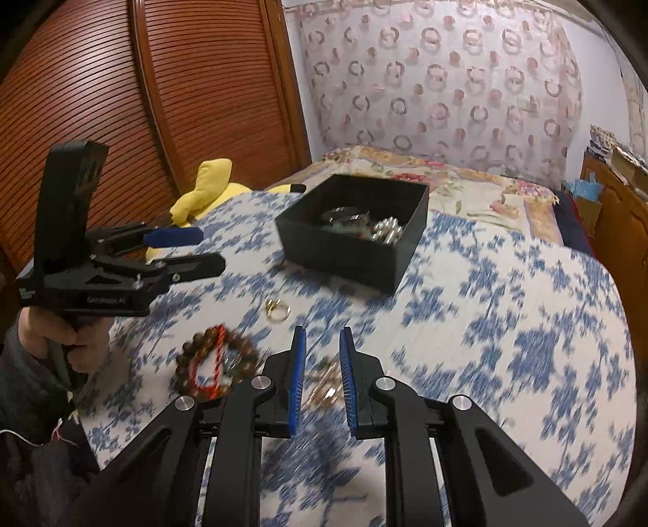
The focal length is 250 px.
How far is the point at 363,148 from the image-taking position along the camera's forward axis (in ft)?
4.300

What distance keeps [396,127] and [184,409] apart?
2.171 metres

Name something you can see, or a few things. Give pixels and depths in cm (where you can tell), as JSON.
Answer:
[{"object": "red cord bracelet", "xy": [217, 365]}, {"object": "black open box", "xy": [357, 239], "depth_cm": 20.2}, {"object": "slatted wooden door", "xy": [122, 101]}, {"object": "yellow plush toy", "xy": [207, 191], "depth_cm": 62.5}, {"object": "gold ring", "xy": [278, 311]}]

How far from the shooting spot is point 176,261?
0.476 ft

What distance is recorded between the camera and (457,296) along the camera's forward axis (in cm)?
20.6

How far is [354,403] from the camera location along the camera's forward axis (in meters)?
0.074

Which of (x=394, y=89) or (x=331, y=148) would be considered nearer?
(x=394, y=89)

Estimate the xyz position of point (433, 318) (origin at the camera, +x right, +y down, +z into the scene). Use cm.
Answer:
(9.4, 3.8, 19.4)

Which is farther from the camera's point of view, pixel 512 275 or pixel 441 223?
pixel 441 223

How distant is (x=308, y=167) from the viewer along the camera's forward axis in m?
1.266

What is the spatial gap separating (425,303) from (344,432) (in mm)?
129

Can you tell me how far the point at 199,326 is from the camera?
0.231 m

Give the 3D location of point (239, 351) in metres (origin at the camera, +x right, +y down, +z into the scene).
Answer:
(-0.071, 0.067, 0.199)

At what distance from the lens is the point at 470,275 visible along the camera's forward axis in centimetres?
22.1

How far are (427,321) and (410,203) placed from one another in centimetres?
15.0

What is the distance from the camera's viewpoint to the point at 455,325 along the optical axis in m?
0.185

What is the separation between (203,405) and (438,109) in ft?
6.916

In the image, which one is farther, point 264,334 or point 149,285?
point 264,334
